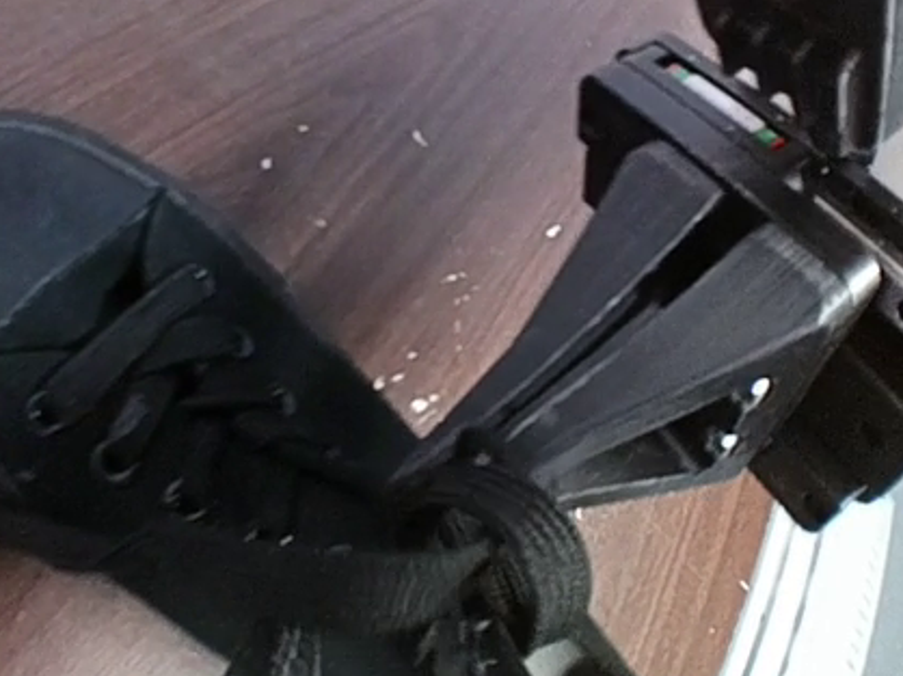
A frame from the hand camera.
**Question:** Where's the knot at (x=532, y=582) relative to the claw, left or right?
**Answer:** right

